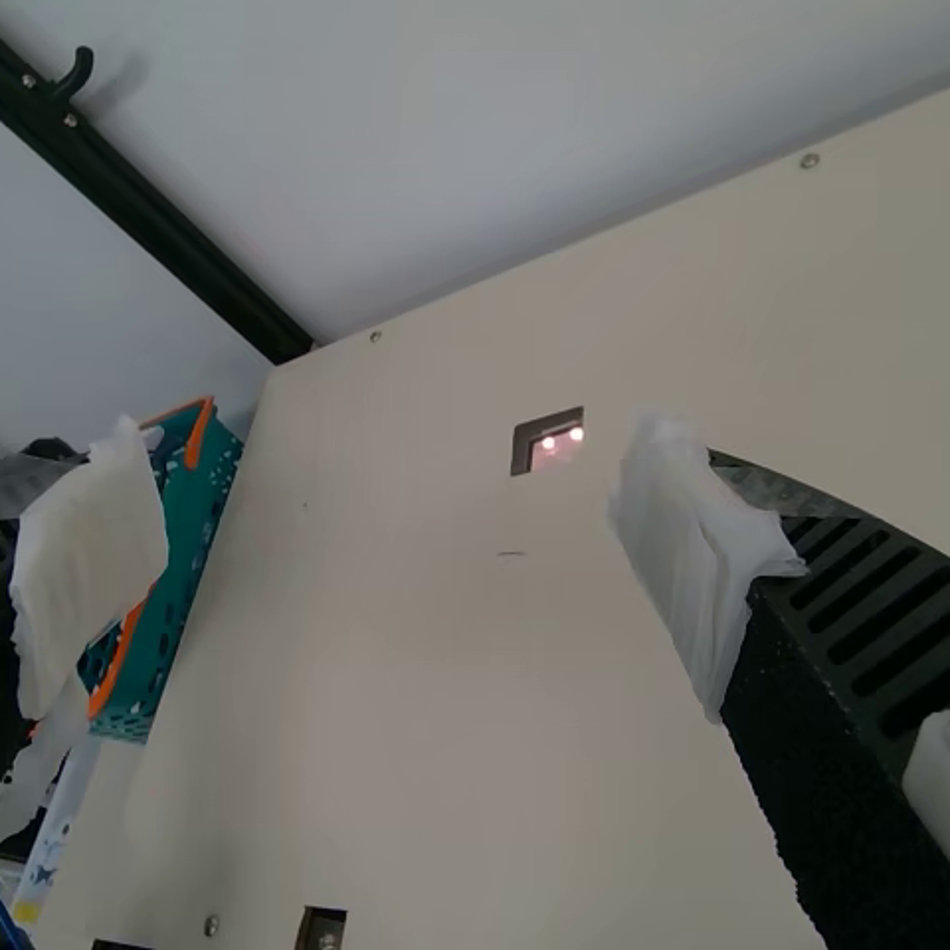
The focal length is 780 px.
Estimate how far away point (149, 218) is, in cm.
78.2
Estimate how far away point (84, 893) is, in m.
0.655
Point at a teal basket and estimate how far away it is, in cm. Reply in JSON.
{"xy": [123, 667], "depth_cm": 71.3}
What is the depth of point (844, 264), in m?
0.531
